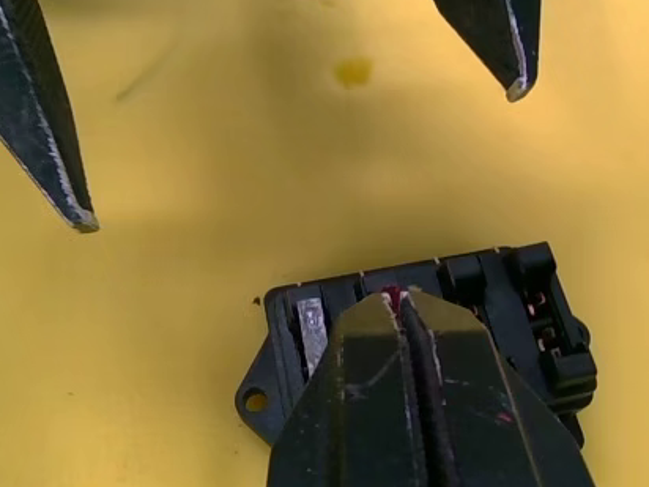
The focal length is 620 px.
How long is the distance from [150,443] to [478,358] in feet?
0.31

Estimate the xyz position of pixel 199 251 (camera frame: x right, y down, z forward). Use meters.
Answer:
(-0.032, 0.002, 0.159)

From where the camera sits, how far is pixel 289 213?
165 mm

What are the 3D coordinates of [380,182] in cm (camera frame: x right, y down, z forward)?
(1.6, -1.7, 17.0)

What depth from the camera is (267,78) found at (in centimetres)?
18.6

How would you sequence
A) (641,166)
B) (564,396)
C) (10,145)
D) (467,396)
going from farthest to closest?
(641,166) > (564,396) > (10,145) > (467,396)

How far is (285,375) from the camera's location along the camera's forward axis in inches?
5.12

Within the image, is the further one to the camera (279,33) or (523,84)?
(279,33)

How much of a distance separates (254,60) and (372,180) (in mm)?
54

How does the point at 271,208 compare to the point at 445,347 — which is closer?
the point at 445,347

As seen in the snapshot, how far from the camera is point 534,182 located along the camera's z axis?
0.17m

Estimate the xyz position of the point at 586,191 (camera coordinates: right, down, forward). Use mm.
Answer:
(72, -14, 168)

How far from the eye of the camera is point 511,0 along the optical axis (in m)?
0.10

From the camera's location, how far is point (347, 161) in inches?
6.81

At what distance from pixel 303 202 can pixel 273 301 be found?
3.8 centimetres

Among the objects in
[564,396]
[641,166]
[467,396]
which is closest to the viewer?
[467,396]

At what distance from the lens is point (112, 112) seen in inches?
7.04

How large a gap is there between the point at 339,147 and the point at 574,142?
2.65 inches

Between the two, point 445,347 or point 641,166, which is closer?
point 445,347

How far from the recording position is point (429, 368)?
0.231 ft

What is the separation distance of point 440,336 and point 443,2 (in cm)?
7.7

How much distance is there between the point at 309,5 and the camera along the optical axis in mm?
197
